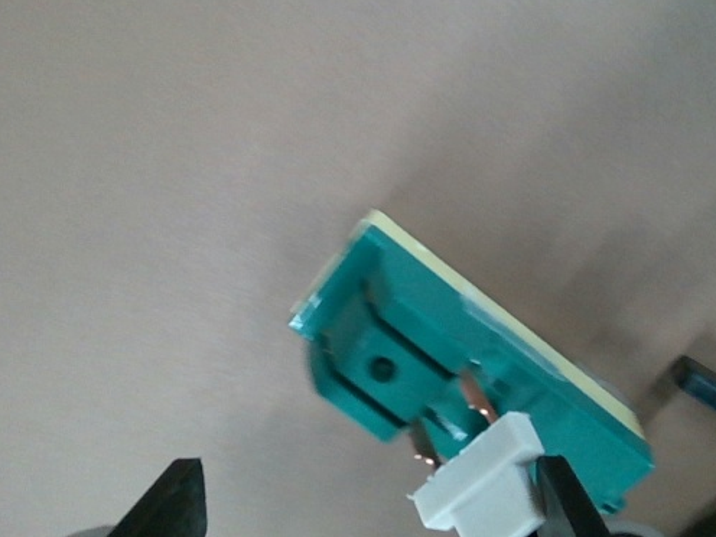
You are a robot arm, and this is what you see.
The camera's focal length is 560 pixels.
How close are the fingertips to the white lever located at x=482, y=491, distance-wise?
=> About 3.5 cm
